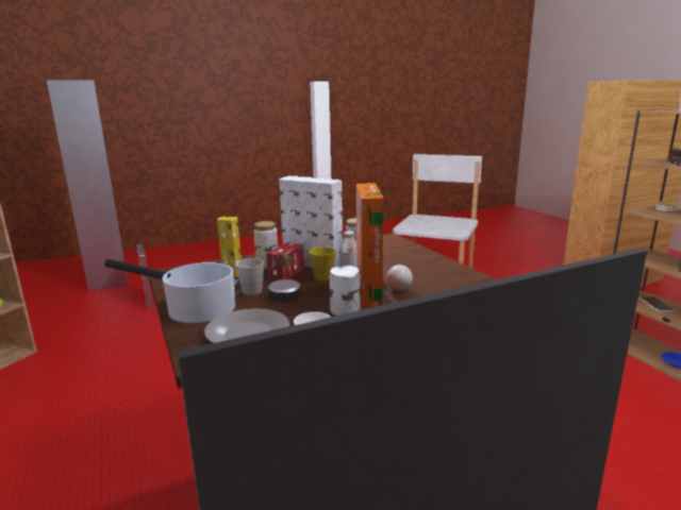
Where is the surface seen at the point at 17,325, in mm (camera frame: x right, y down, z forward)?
(-1630, 357, 2395)

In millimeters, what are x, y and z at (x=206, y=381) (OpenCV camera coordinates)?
(-178, 169, 631)

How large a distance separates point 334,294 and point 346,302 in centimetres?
3.4

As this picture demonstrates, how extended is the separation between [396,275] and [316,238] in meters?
0.313

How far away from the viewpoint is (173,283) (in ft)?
4.047

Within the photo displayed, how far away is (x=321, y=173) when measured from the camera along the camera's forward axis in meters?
2.606

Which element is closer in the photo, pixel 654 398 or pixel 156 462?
pixel 156 462

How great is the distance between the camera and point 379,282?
45.51 inches

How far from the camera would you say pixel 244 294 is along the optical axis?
51.40 inches

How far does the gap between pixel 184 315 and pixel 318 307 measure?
328 mm

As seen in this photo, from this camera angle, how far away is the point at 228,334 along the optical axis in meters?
1.079

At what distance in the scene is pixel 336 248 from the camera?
146.1 cm

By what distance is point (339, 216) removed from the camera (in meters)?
1.450

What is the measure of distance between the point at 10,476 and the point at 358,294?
1.406 m

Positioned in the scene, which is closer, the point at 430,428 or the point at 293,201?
the point at 430,428

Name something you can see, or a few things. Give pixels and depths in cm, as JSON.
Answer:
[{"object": "ball", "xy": [399, 277], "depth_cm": 127.2}, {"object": "jar", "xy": [265, 239], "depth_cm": 145.6}, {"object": "pot", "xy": [192, 298], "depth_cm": 112.5}, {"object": "box", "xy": [312, 214], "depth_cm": 144.8}]

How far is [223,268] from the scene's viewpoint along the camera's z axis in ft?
4.134

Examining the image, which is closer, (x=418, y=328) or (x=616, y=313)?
(x=418, y=328)
